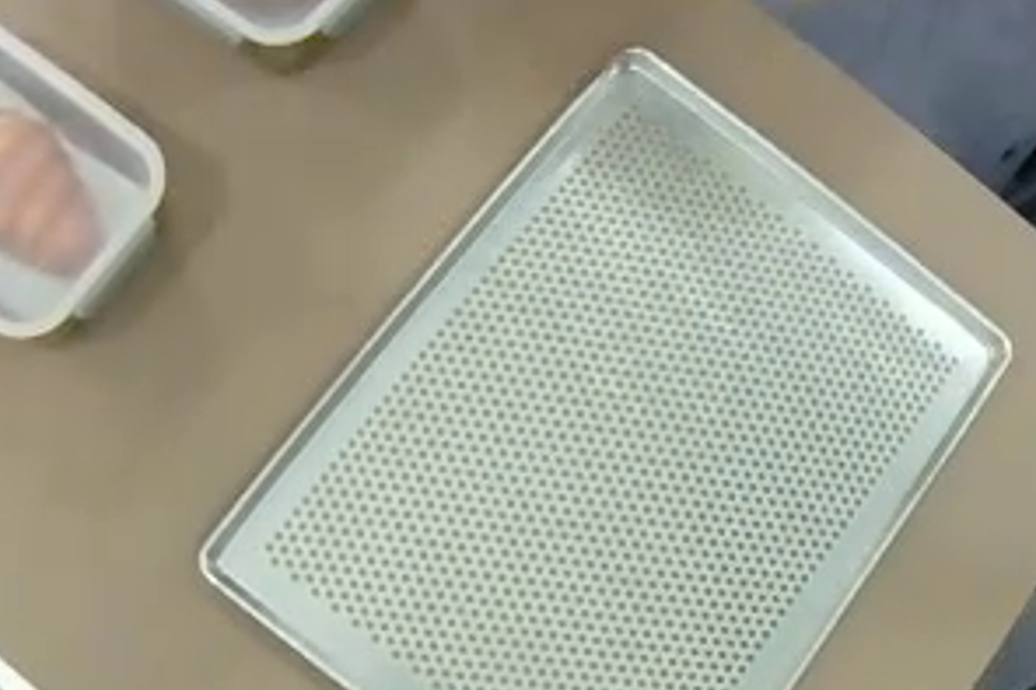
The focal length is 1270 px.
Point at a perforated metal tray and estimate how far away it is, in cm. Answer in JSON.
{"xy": [596, 488], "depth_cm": 71.1}
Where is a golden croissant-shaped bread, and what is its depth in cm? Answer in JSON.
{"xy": [5, 173], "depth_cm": 66.4}
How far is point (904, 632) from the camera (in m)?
0.735
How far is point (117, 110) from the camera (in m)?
0.691
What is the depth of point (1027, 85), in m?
1.825
